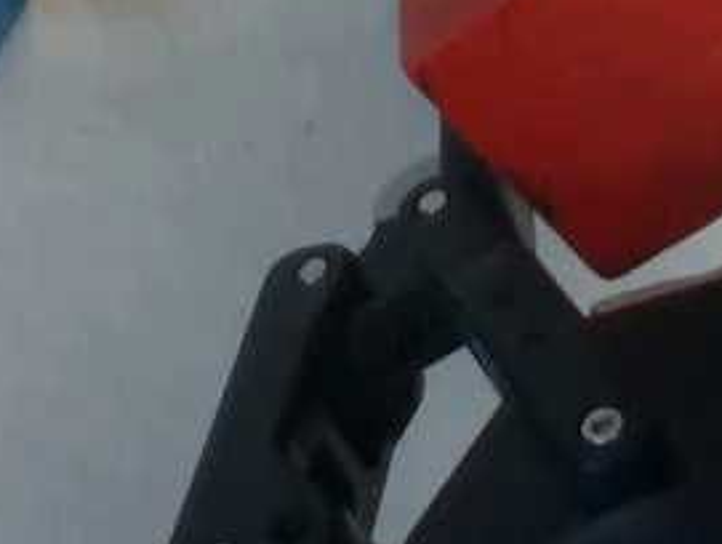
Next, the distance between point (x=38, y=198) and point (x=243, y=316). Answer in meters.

0.068 m

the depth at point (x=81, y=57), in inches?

17.2 in

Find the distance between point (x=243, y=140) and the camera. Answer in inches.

17.5 in

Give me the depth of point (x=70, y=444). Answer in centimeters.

52.0 cm

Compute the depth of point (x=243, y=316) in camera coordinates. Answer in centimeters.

48.2 cm

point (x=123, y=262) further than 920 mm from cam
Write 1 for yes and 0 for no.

0

